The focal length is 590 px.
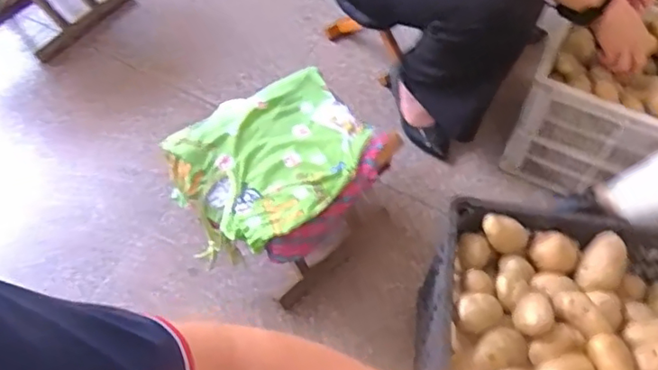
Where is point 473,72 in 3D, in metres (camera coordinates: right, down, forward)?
(0.269, -0.209, 1.099)

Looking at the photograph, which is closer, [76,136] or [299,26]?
[76,136]

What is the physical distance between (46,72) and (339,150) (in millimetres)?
831

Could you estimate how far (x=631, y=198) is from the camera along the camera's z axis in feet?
3.135

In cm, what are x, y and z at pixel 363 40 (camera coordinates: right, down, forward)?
(8.6, -35.9, 146.5)

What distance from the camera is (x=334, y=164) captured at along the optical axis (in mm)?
927

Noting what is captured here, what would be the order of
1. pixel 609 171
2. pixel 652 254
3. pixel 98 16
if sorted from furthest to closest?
1. pixel 98 16
2. pixel 609 171
3. pixel 652 254

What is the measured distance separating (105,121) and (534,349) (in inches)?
38.88

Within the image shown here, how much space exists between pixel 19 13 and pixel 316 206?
104.4 cm

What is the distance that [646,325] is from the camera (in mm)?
749

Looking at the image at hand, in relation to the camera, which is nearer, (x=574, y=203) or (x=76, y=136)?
(x=574, y=203)

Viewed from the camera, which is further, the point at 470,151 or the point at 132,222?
the point at 470,151

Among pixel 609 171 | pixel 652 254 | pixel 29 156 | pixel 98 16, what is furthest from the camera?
pixel 98 16

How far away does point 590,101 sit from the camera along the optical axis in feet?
3.363

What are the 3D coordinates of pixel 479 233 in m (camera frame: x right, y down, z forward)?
(0.211, 0.068, 0.830)

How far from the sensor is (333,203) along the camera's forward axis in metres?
0.897

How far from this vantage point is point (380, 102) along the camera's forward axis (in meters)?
1.313

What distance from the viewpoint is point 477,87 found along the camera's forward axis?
3.654 feet

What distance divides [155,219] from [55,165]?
0.263 m

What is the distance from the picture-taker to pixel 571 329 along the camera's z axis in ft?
2.409

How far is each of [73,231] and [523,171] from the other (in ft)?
3.013

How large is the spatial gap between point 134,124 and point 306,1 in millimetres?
527

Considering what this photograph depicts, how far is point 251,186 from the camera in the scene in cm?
91.9
